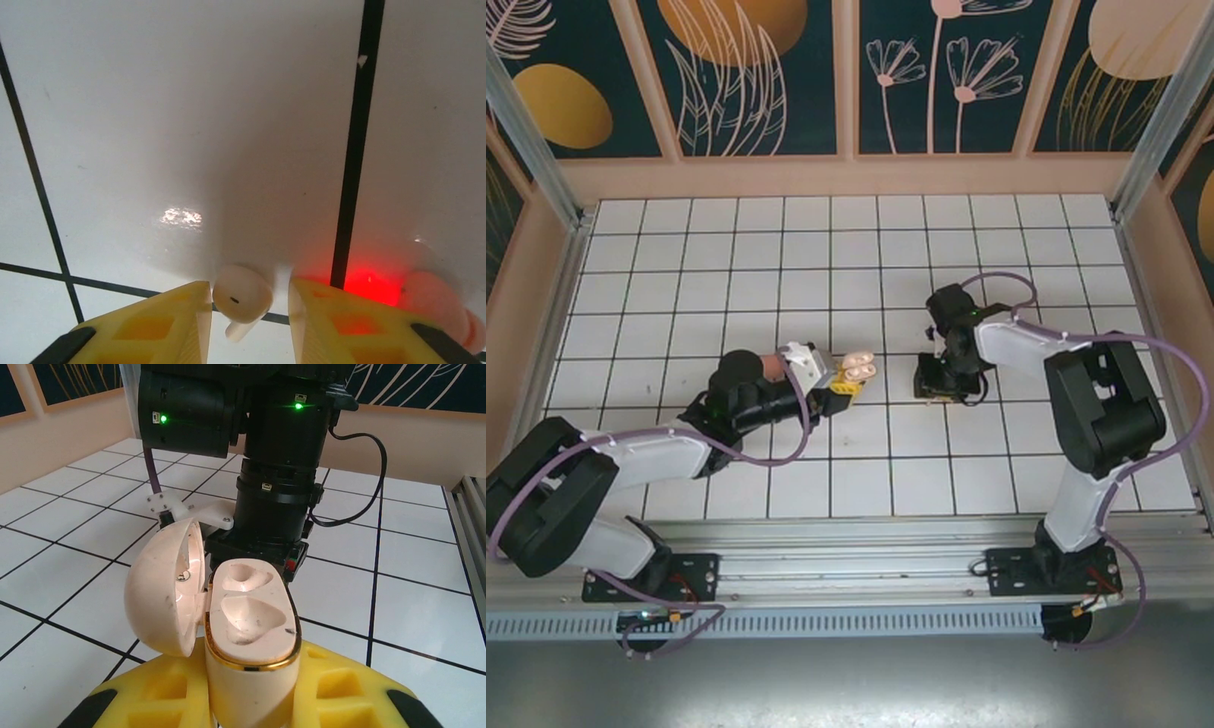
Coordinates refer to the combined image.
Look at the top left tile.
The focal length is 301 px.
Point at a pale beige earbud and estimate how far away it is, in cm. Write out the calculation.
Position in the image: (243, 293)
Edges: (217, 278), (258, 321)
Apparent span = √((258 − 217)² + (321 − 278)²) = 59 px
Actual span ≈ 1.7 cm
Distance from the camera = focal length × actual span / apparent span = 301 × 1.7 / 59 = 8.7 cm
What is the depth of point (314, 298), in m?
0.07
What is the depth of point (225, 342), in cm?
10.9
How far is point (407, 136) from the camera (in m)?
0.07
